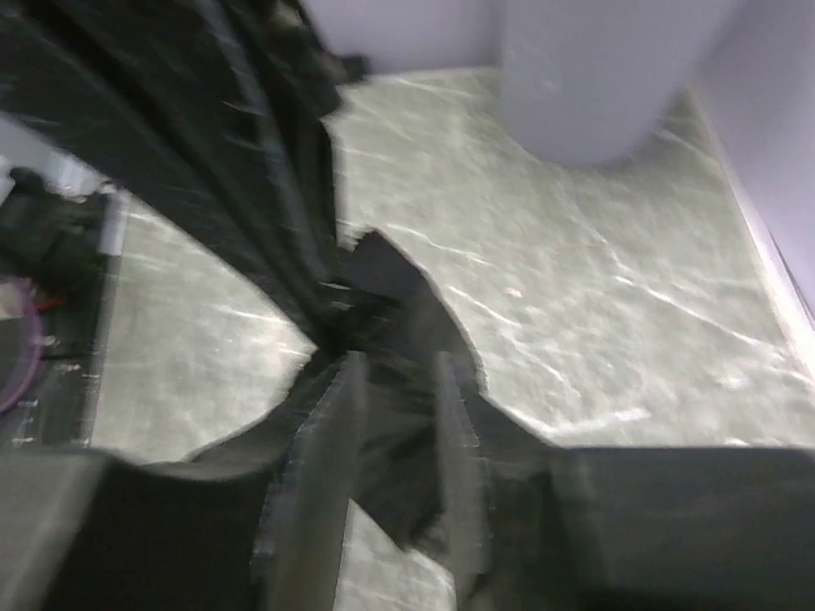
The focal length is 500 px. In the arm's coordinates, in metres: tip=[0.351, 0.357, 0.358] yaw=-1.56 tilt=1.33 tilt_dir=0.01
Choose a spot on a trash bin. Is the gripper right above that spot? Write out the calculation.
Trash bin: pixel (592, 69)
Going straight down, the gripper lands at: (414, 486)
Offset right in the picture ≈ 0.167 m
Offset up in the picture ≈ 0.349 m
Picture right, in the arm's axes = (cos(yaw), sin(yaw)) = (cos(-1.56), sin(-1.56)) = (0.011, -1.000)
Picture up, in the arm's axes = (-sin(yaw), cos(yaw)) = (1.000, 0.011)
Move = offset right · picture right + offset up · picture up = 0.167 · (0.011, -1.000) + 0.349 · (1.000, 0.011) = (0.351, -0.163) m
Target = tip + move = (0.351, 0.357) + (0.351, -0.163) = (0.702, 0.194) m
Length of the move = √(0.351² + (-0.163)²) = 0.387 m
Lined up (within 0.02 m)? 0.387 ≥ 0.02, so no
